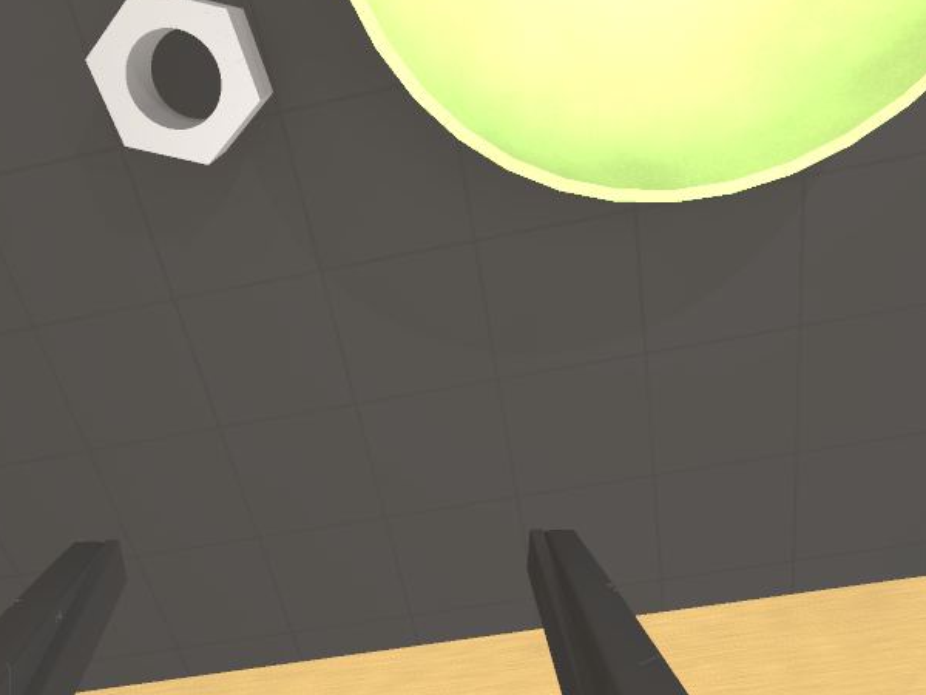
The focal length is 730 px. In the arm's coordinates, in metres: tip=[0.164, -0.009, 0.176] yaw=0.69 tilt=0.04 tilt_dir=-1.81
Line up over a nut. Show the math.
Nut: at (139, 94)
Spot straight below the gripper: (365, 282)
Error right in the image ≈ -0.057 m
Error up in the image ≈ 0.058 m
Image right, in the arm's axes = (cos(yaw), sin(yaw)) = (cos(0.69), sin(0.69)) = (0.771, 0.637)
Image up, in the arm's axes = (-sin(yaw), cos(yaw)) = (-0.637, 0.771)
Move = error right · image right + error up · image up = -0.057 · (0.771, 0.637) + 0.058 · (-0.637, 0.771) = (-0.081, 0.008) m
New position = tip + move = (0.164, -0.009) + (-0.081, 0.008) = (0.083, -0.001) m
Distance to move = √((-0.081)² + 0.008²) = 0.081 m
Lined up before moving (within 0.02 m)? 0.081 ≥ 0.02, so no
